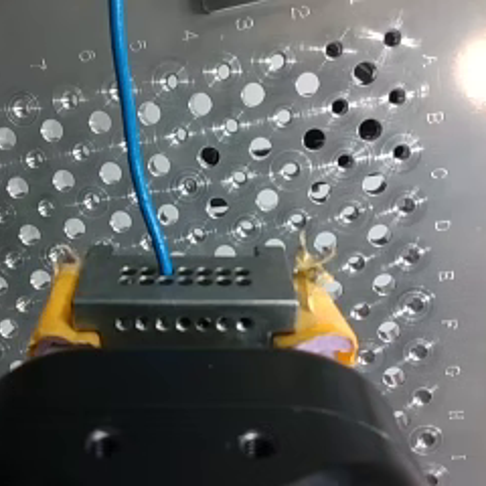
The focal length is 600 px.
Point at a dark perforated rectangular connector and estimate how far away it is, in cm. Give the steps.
Position in the image: (221, 304)
Edge pixels: (75, 297), (294, 297)
Span in pixels = 294 - 75 = 219 px
Actual span: about 4.1 cm
Distance from the camera = focal length * actual span / span in pixels = 600 * 4.1 / 219 = 11.2 cm
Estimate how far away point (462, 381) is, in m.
0.25
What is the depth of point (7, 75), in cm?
24.0
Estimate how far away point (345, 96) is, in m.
0.22
